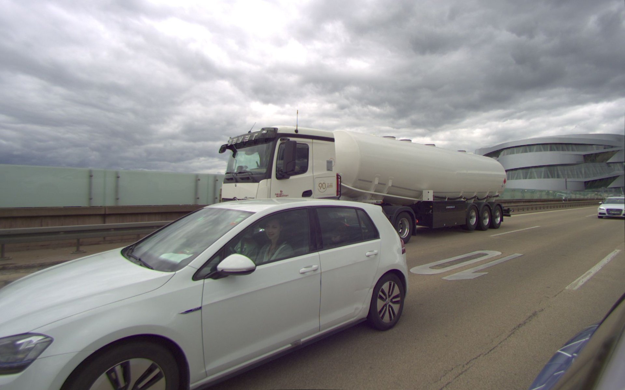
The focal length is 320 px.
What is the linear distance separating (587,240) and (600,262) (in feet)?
14.5

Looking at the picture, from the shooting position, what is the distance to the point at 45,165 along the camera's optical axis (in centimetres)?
816

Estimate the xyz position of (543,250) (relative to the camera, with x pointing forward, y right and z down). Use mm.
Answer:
(8634, 6279, 1529)

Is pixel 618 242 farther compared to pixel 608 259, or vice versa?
pixel 618 242

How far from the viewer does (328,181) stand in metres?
8.00

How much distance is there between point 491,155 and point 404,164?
8460mm

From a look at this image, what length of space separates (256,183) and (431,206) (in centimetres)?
676

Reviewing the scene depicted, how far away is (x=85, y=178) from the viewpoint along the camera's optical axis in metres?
8.74

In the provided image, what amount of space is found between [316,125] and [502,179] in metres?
11.1

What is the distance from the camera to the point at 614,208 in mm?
20779

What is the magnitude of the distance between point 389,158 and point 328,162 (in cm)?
268

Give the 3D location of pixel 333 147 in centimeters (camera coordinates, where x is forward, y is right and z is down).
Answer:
(812, 64, -107)

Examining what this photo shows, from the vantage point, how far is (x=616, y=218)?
19.6 metres

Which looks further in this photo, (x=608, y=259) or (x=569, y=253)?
(x=569, y=253)

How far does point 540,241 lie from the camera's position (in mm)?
10209

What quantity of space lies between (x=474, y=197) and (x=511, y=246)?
4537mm

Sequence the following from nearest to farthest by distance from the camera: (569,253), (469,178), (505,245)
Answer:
(569,253) → (505,245) → (469,178)

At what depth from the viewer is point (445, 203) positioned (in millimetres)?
11501

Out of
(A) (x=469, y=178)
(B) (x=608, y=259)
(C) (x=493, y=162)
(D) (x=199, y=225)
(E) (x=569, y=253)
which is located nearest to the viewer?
(D) (x=199, y=225)

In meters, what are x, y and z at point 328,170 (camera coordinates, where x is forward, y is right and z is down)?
(7.99, 0.50, -0.50)

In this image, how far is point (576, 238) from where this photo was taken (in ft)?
36.2

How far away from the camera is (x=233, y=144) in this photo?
8.53 meters

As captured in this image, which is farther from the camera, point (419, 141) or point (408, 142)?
point (419, 141)
